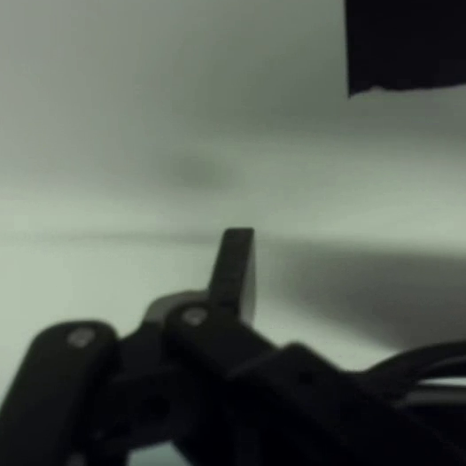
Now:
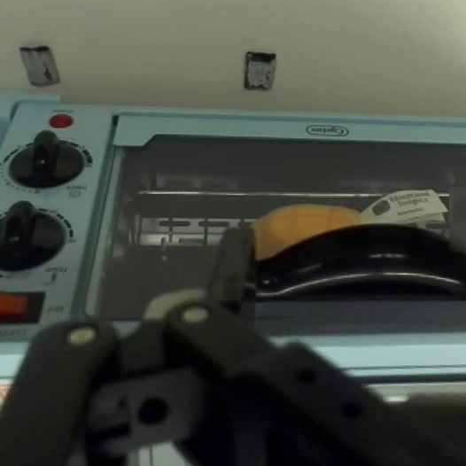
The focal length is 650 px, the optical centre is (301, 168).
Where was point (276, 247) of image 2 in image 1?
out of view
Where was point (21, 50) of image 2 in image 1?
out of view
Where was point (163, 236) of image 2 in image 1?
out of view
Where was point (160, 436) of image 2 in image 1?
on the gripper
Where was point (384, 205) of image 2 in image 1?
out of view
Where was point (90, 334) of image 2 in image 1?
on the gripper
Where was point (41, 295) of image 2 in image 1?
out of view
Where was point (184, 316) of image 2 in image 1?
on the gripper
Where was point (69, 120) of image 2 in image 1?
out of view
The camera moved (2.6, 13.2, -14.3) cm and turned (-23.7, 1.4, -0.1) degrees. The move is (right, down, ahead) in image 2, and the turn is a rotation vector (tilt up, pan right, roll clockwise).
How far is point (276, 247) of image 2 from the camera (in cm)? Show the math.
Match in image 1: out of view, so can't triangulate
Depth by eye: about 29.4 cm
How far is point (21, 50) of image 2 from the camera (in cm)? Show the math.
Match in image 1: out of view, so can't triangulate
Depth by eye: about 39.4 cm
